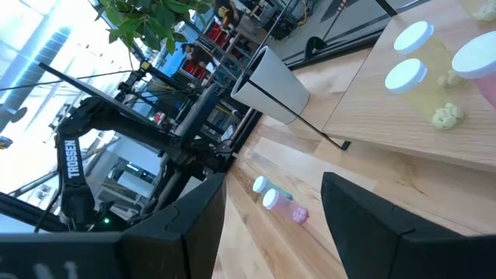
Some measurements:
Bucketing x into two bins where bin 0 is the right half, which does the round white cap @ [407, 74] fall in, column 1 or column 0?
Answer:
Column 0.
If a person looks straight into the lens, is the pink bottle @ [276, 202] on their right side relative to the round white cap @ [407, 74]?
Answer:
Yes.
If the photo is trimmed a little at a time from the bottom, which of the round white cap @ [407, 74] or the pink bottle @ [276, 202] gets cut off first?
Answer:
The pink bottle.
In standard image coordinates, where y grows downward, which of the pink bottle @ [276, 202] or the round white cap @ [407, 74] has the smaller y value?
Answer:
The round white cap.
